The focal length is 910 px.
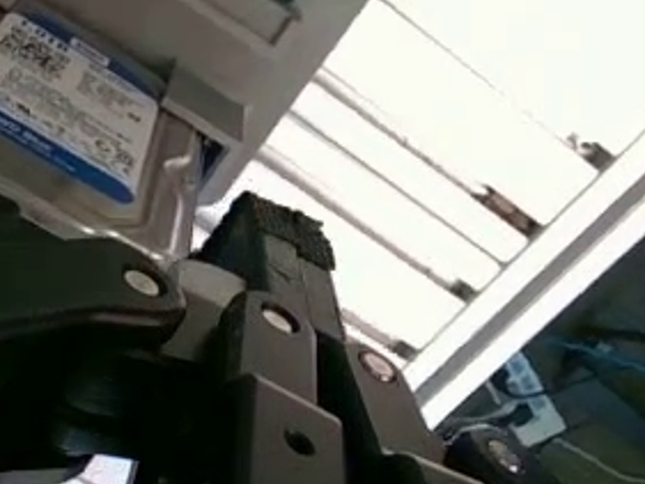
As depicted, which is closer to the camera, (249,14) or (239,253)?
(239,253)

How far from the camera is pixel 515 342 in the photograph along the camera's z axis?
428mm

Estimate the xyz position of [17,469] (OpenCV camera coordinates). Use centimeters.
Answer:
(-3.6, 2.7, 10.4)

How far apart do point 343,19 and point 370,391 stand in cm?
24.4

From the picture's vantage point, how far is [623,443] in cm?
151.9

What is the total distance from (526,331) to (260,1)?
0.639 ft

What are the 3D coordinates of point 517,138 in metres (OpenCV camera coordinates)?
(0.078, -0.041, 0.384)

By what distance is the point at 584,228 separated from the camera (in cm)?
40.4

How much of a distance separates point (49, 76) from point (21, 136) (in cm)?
4.8

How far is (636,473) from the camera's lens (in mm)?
1551

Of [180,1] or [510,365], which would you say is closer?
[180,1]

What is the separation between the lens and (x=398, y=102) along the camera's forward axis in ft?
1.220

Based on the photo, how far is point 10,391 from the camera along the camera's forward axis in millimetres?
101

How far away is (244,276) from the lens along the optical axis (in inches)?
5.82

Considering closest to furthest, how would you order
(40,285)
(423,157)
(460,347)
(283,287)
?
(40,285) → (283,287) → (423,157) → (460,347)

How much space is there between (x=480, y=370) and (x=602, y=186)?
0.330 ft

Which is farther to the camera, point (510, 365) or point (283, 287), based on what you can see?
point (510, 365)

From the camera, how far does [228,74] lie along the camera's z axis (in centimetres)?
35.2

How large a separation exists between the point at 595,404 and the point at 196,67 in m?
1.265

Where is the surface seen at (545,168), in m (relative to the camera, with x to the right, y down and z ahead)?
(0.090, -0.030, 0.391)

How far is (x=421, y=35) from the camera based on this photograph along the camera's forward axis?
0.360 meters

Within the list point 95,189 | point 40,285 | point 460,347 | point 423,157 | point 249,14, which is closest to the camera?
point 40,285
